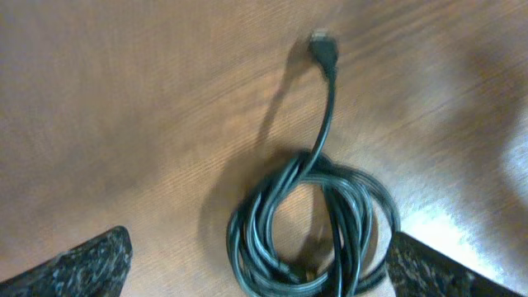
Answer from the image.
gripper lateral delta to the black USB plug at (323, 44) ... Right 50 millimetres.
the black USB plug at (323, 44) depth value ... 226 millimetres.
